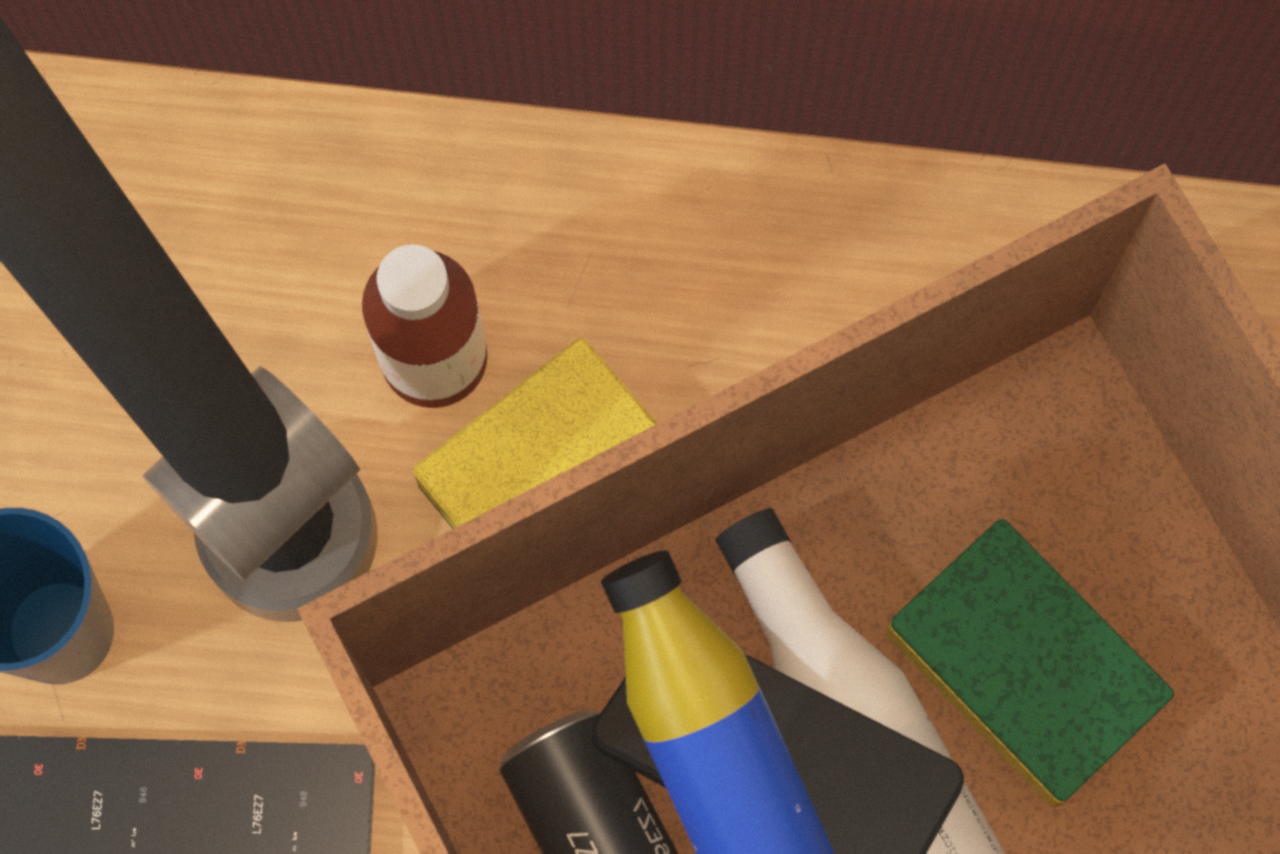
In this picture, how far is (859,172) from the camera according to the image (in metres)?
1.24

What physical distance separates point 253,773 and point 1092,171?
49.1 centimetres

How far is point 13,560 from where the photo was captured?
114.3cm

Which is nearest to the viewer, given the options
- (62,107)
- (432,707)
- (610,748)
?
(62,107)

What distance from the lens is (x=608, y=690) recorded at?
117.1 centimetres

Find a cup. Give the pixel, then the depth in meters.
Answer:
[48,601], 1.182 meters

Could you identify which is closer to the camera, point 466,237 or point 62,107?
point 62,107

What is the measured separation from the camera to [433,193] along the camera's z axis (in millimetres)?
1238

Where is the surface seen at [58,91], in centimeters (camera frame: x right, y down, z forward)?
(-28.5, -16.4, 125.2)

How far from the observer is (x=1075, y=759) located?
44.62 inches

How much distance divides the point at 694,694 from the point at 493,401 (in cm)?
25.4

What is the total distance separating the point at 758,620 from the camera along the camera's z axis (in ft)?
3.77

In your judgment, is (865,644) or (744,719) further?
(865,644)

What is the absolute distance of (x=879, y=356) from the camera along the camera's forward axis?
3.526 feet

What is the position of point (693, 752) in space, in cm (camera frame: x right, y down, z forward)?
(2.1, 12.8, 100.8)

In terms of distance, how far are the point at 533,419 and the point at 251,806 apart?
0.22 meters

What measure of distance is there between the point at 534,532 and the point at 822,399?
14.0 centimetres

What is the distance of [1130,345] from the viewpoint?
118.2 centimetres
